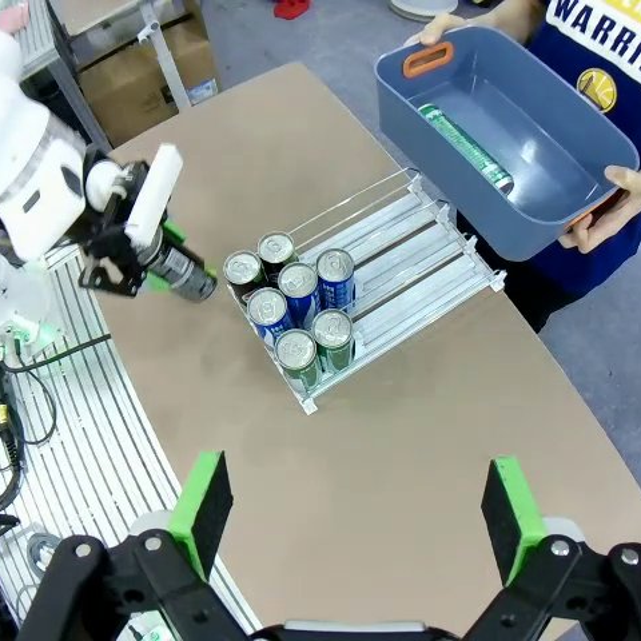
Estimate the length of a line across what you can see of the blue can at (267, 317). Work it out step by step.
Physical size ≈ 4.4 cm
Opposite edges: (255, 324), (286, 309)
Apparent size = √((286 − 255)² + (324 − 309)²) = 34 px
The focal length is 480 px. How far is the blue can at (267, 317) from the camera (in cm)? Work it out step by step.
Depth = focal length × physical size / apparent size = 480 × 4.4 / 34 = 62.1 cm
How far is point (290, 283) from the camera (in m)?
0.62
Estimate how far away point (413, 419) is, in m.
0.70
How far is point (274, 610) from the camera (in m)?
0.61
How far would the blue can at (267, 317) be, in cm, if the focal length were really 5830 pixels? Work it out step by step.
Depth = focal length × physical size / apparent size = 5830 × 4.4 / 34 = 754.5 cm
